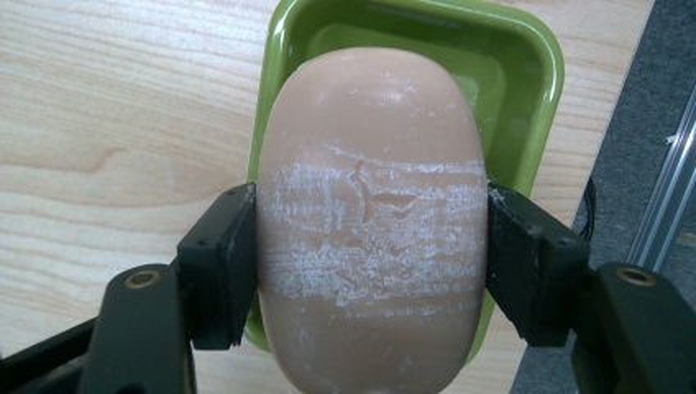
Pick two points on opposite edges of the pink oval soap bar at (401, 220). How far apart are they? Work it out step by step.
Physical size ≈ 4.9 cm
Edges: (258, 220), (486, 220)
Apparent size = 486 - 258 = 228 px
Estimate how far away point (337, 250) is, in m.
0.071
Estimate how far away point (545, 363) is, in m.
0.862
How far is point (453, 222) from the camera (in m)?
0.073
